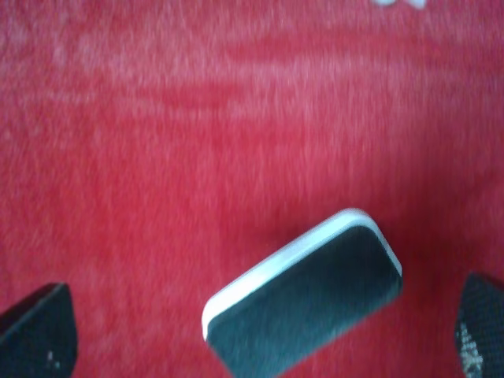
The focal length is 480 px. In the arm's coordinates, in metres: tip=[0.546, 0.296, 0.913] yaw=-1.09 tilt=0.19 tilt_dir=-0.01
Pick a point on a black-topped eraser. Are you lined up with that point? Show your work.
Black-topped eraser: pixel (307, 299)
Where the gripper would land: (233, 171)
Error right in the picture ≈ 0.042 m
Error up in the picture ≈ -0.076 m
Picture right, in the arm's axes = (cos(yaw), sin(yaw)) = (cos(-1.09), sin(-1.09)) = (0.462, -0.887)
Picture up, in the arm's axes = (-sin(yaw), cos(yaw)) = (0.887, 0.462)
Move = error right × picture right + error up × picture up = 0.042 × (0.462, -0.887) + (-0.076) × (0.887, 0.462) = (-0.048, -0.072) m
Goal = tip + move = (0.546, 0.296) + (-0.048, -0.072) = (0.498, 0.224) m
Distance to move = √((-0.048)² + (-0.072)²) = 0.087 m
Lined up (within 0.02 m)? 0.087 ≥ 0.02, so no
